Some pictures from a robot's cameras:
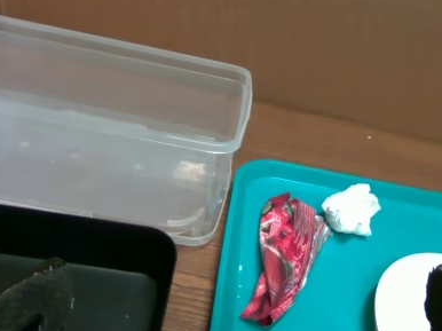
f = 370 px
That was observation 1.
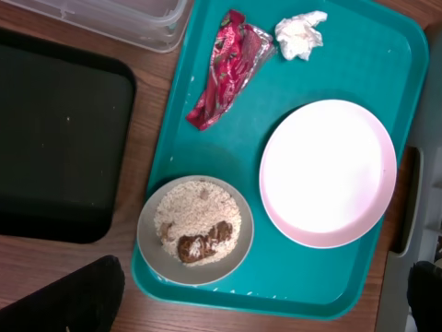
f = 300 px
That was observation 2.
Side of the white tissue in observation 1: right.
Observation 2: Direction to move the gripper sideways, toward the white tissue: right.
